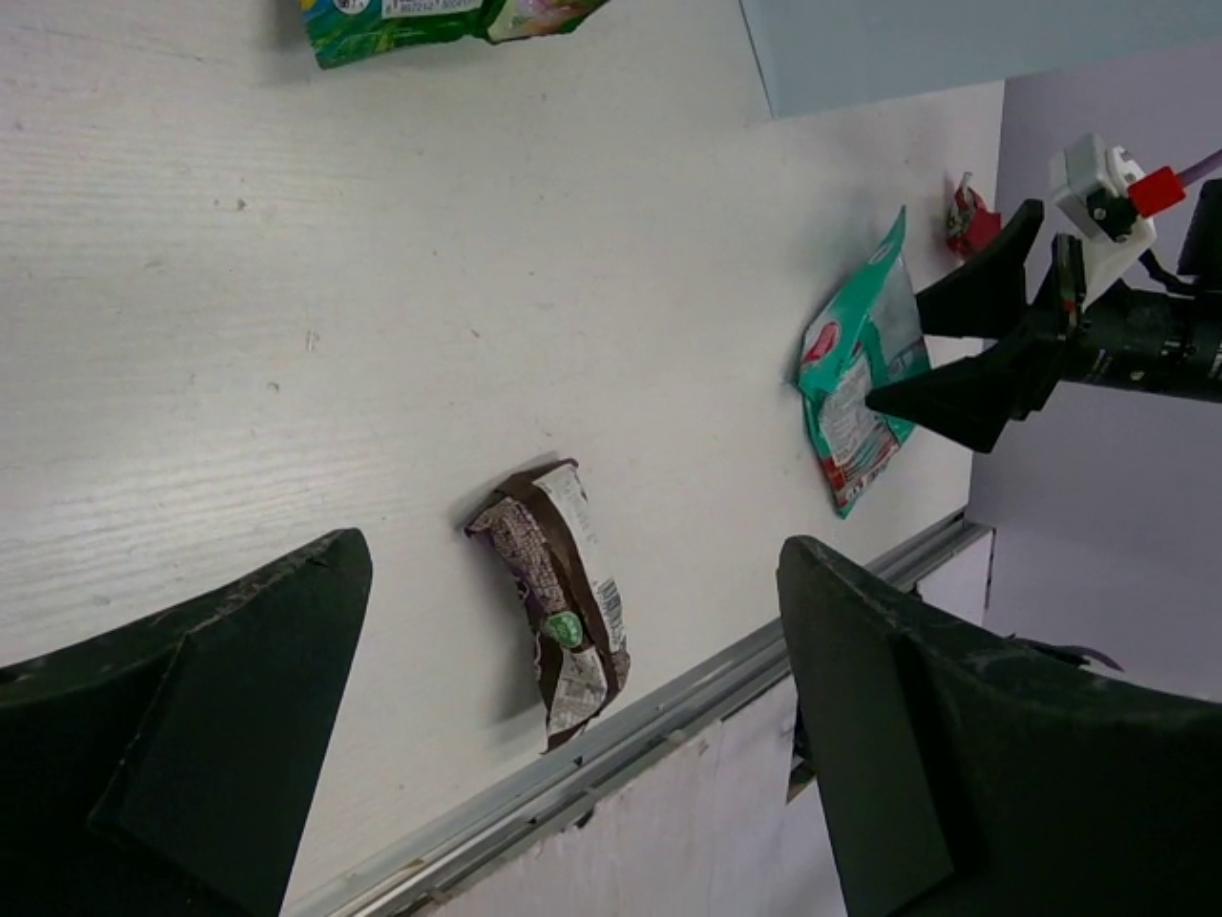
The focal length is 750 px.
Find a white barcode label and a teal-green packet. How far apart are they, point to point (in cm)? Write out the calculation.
White barcode label: pixel (562, 486), depth ≈ 31.1 cm
Teal-green packet: pixel (337, 33), depth ≈ 21.4 cm
Offset in the image plane ≈ 14.7 cm
Depth offset = 31.1 − 21.4 = 9.7 cm
Distance = √(offset in the image plane² + depth offset²) = √(14.7² + 9.7²) = 17.6 cm
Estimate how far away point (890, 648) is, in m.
0.092
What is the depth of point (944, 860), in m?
0.078
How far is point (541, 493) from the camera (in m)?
0.304
